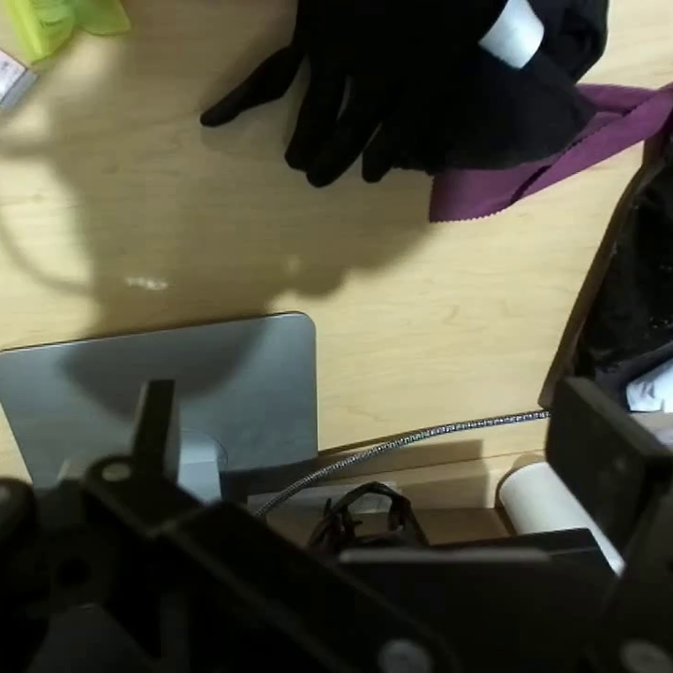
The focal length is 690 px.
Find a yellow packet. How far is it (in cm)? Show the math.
Location: (46, 35)
Edges: (15, 30), (127, 30)
Span in the image = 127 − 15 = 112 px
True span ≈ 5.9 cm
Distance = focal length × true span ÷ span in the image = 690 × 5.9 ÷ 112 = 36.3 cm
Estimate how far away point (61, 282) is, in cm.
47.4
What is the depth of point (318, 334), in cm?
52.8
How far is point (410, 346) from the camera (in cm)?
54.7
